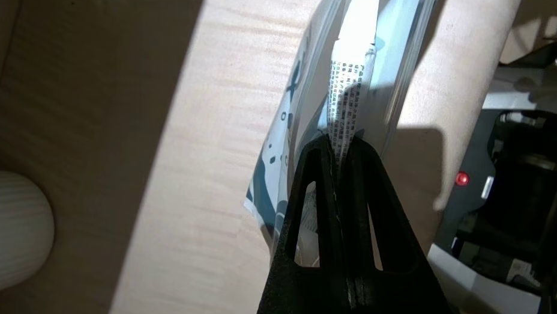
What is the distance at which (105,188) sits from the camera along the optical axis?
1.005 feet

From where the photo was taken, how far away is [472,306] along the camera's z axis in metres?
0.714

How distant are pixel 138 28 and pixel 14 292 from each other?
235 millimetres

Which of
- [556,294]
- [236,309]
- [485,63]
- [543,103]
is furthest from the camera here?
[543,103]

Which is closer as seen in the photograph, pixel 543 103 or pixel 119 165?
pixel 119 165

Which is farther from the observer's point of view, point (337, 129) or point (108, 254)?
point (108, 254)

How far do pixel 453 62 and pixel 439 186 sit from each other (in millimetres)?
81

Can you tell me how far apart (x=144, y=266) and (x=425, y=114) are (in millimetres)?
231

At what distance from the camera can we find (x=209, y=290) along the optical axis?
0.941ft

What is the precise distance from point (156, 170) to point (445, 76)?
0.214 m

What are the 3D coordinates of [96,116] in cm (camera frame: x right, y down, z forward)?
(-13.9, -3.0, 30.8)

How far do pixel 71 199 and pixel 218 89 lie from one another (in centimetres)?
14.7

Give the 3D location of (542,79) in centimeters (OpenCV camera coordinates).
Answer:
(48.3, -14.1, 68.4)

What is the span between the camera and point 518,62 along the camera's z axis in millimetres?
709

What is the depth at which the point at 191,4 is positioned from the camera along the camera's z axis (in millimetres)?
289

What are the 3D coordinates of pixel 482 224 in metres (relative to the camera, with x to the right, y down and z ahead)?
(0.402, 0.133, 0.743)

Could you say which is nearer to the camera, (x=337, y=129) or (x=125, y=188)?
(x=337, y=129)

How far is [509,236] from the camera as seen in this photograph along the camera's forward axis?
2.408ft

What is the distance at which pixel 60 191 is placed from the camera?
1.038 feet

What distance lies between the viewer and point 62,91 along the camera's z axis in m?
0.315

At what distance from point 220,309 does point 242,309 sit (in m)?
0.016

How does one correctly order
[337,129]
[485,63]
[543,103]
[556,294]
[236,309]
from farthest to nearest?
1. [543,103]
2. [556,294]
3. [236,309]
4. [485,63]
5. [337,129]

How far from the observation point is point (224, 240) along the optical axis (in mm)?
284
